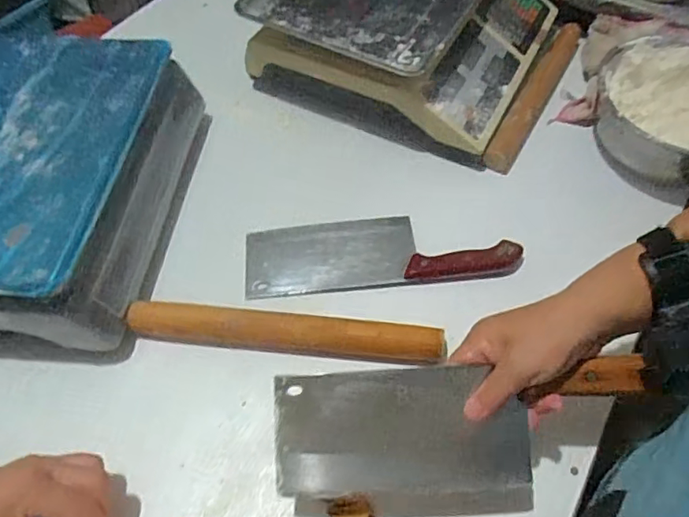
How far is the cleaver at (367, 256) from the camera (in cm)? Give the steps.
Edges: (244, 270), (520, 246)
Actual size ≈ 29.0 cm
Size in the image = √((520 - 244)² + (270 - 246)²) = 277 px
Focal length ≈ 550 px
Distance = focal length · actual size / size in the image = 550 · 29.0 / 277 = 57.6 cm
